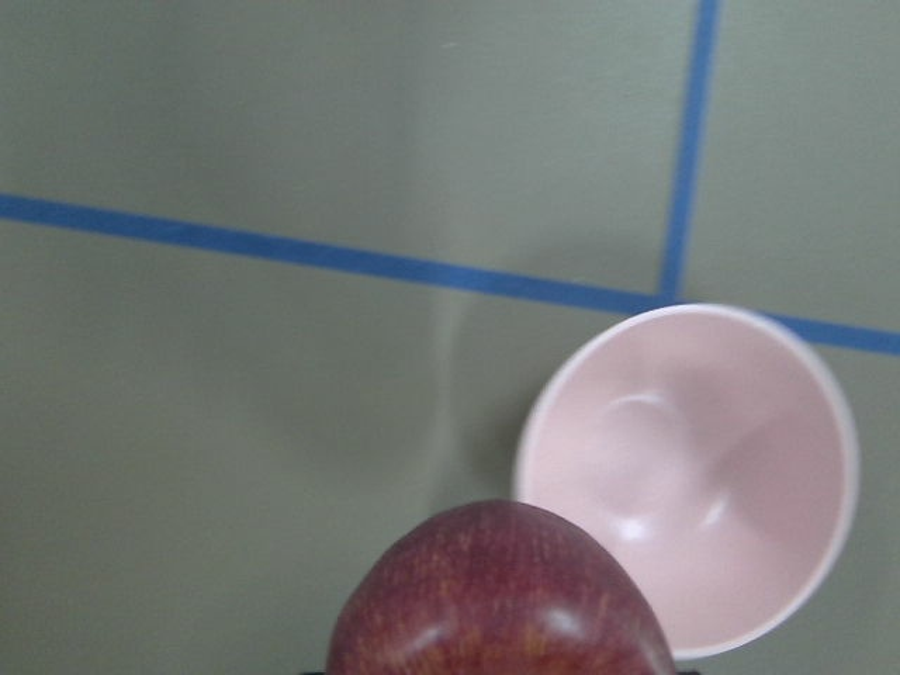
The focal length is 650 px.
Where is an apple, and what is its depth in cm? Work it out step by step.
Position in the image: (498, 587)
Endpoints: (357, 587), (636, 587)
Size in pixels = 636 - 357 = 279 px
Real size ≈ 7.1 cm
Depth = focal length * real size / size in pixels = 650 * 7.1 / 279 = 16.5 cm
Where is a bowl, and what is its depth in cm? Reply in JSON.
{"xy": [692, 436], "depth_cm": 29.1}
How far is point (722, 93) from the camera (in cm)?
29.0
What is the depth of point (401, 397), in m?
0.28
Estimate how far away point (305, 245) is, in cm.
27.6
